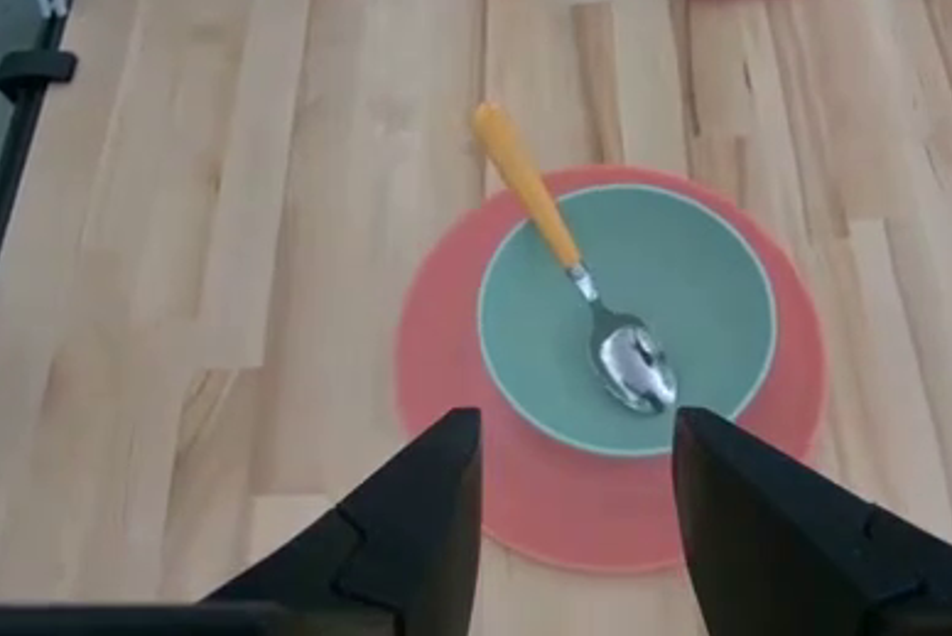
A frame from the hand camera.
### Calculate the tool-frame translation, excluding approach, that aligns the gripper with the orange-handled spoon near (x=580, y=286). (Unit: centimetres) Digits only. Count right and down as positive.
[2.6, 9.2]

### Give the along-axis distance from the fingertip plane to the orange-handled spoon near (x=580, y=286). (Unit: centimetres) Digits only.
32.5

